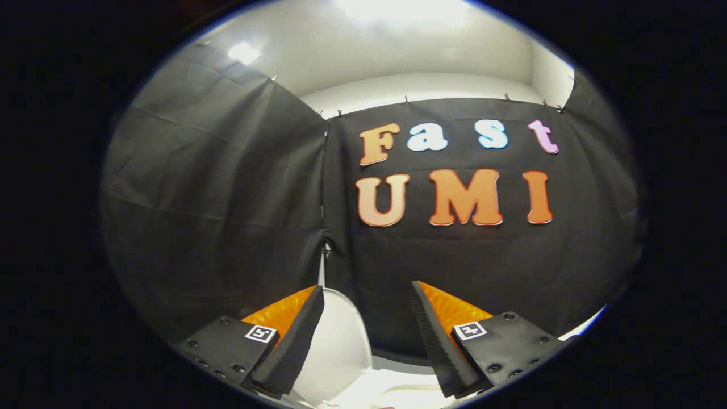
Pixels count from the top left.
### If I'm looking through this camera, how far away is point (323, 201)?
Roughly 123.5 cm

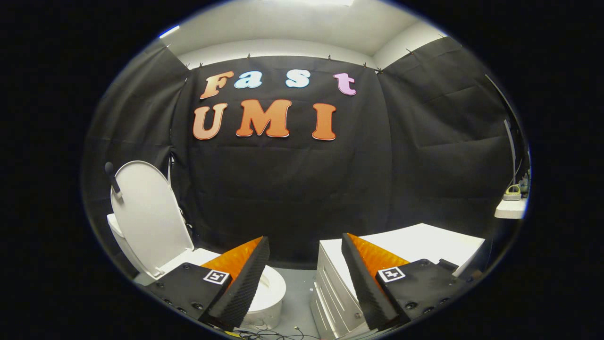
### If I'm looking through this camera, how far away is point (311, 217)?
Roughly 108.4 cm

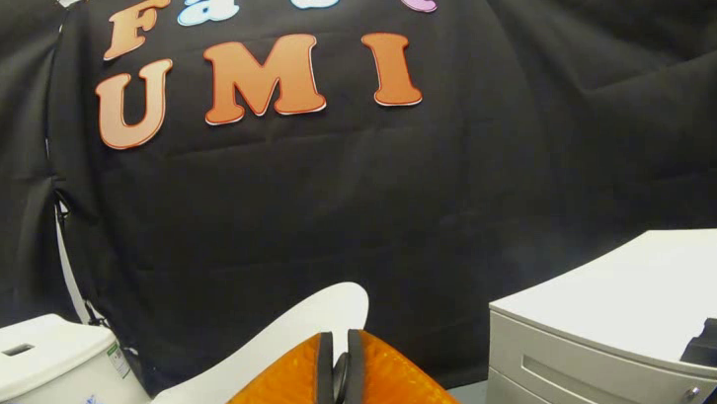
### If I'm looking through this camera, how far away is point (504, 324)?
Roughly 39.8 cm

